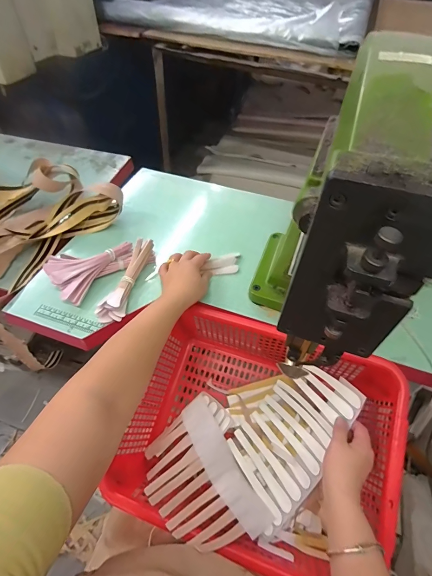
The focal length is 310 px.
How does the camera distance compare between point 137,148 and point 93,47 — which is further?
point 137,148

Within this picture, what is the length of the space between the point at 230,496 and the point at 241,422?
0.114 m

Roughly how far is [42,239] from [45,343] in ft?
2.392

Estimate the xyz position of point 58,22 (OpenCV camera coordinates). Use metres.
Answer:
(-0.525, -0.886, 1.036)

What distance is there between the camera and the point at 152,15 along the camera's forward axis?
3.854ft

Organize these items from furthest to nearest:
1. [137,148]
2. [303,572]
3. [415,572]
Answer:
1. [137,148]
2. [415,572]
3. [303,572]

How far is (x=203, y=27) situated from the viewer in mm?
1124

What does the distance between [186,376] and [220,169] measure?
129.5 centimetres

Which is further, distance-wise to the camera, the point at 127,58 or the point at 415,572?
the point at 127,58

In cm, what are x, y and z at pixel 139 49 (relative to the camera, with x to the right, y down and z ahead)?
(-28.0, -87.3, 113.8)

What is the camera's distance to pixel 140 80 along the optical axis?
120.9 cm

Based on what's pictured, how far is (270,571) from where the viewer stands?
0.426 meters

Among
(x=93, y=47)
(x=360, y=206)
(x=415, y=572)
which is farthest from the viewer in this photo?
(x=93, y=47)

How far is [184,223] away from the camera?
0.874 m

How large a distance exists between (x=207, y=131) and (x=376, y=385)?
5.813ft

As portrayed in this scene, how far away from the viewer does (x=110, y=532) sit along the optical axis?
0.462 metres

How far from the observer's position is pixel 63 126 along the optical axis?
4.380ft

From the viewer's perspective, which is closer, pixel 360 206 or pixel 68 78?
pixel 360 206

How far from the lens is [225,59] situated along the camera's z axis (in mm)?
1068

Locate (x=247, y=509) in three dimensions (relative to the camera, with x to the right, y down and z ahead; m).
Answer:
(0.048, 0.339, 0.475)

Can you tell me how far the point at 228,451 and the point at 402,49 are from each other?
0.575 meters

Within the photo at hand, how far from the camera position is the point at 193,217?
873 mm

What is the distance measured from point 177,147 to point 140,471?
5.626 feet
